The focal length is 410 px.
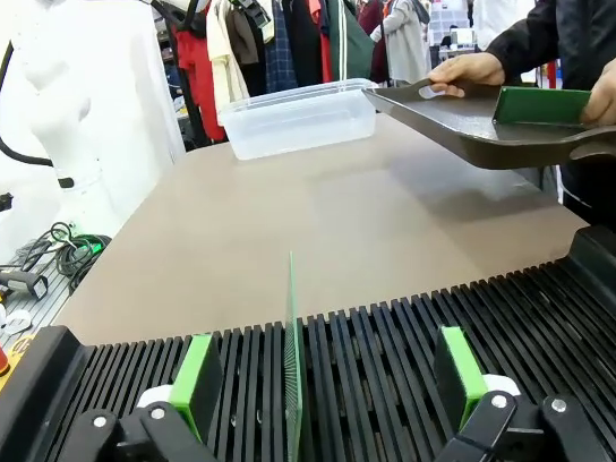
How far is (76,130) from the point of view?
0.824 metres

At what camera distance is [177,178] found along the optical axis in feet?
2.638

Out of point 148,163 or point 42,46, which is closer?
point 42,46

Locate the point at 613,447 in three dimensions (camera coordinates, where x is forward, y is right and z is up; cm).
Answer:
(14.2, 15.2, -11.0)

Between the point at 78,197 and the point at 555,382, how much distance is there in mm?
978

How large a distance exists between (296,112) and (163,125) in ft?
5.184

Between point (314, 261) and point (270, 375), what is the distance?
174 millimetres

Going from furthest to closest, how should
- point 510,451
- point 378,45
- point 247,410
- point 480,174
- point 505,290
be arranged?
point 378,45, point 480,174, point 505,290, point 247,410, point 510,451

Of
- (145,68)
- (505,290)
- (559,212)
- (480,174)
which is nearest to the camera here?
(505,290)

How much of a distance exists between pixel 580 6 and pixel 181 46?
1956 mm

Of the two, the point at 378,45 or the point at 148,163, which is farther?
the point at 378,45

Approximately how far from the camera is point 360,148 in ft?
2.468

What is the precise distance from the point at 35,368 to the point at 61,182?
2.471 feet

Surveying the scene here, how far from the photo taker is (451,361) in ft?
0.417

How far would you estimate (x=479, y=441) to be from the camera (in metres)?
0.086

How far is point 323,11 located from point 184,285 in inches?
67.45

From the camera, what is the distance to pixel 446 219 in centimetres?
43.8

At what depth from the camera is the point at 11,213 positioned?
1.111 meters

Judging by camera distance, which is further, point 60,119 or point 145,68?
point 145,68

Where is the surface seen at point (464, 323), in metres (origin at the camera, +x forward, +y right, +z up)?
(0.263, 0.107, -0.064)

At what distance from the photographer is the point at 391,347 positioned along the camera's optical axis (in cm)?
25.9

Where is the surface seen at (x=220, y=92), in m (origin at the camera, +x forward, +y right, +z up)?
(1.930, -0.440, 0.688)

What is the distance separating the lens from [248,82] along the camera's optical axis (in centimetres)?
194.5
